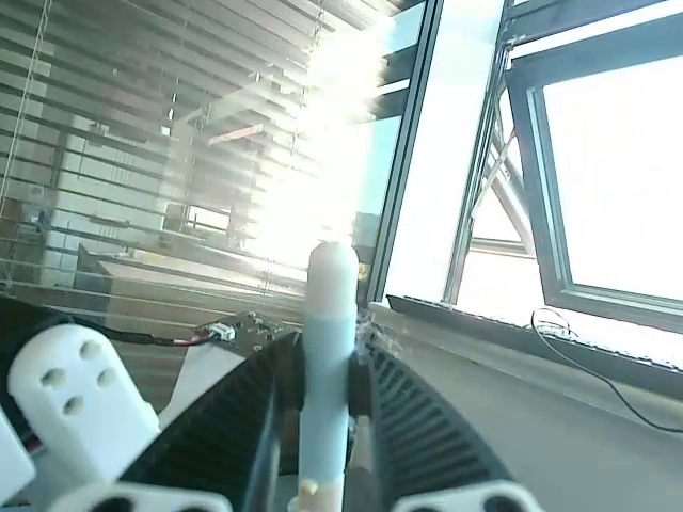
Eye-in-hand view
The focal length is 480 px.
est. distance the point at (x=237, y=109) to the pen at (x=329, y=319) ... 58 centimetres
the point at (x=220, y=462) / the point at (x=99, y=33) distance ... 61 centimetres
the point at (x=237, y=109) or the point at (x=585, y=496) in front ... the point at (x=585, y=496)
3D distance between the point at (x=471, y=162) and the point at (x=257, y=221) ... 35 centimetres
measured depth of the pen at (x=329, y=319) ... 12 centimetres
